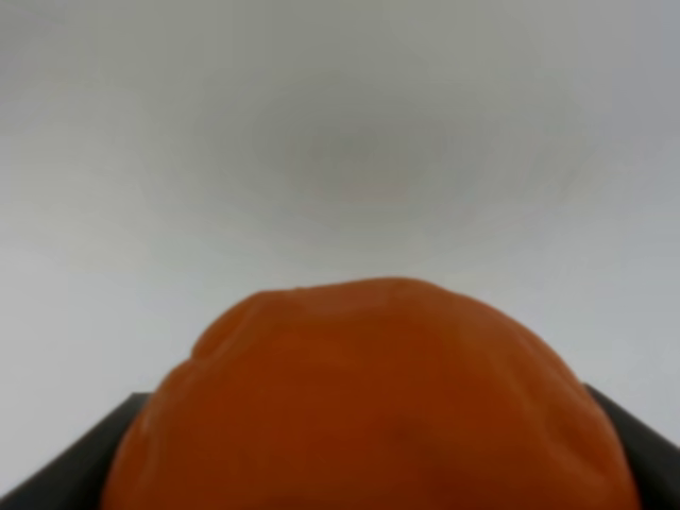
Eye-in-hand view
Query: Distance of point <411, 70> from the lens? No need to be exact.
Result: 17 centimetres
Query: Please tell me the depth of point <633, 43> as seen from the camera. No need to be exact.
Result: 17 centimetres
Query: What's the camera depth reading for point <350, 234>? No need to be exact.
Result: 19 centimetres
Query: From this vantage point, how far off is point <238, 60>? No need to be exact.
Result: 17 centimetres
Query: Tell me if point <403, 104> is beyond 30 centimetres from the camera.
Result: no
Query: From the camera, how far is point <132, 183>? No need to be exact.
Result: 18 centimetres
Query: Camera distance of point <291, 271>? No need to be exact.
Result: 19 centimetres
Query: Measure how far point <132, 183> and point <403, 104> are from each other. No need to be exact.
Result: 8 centimetres
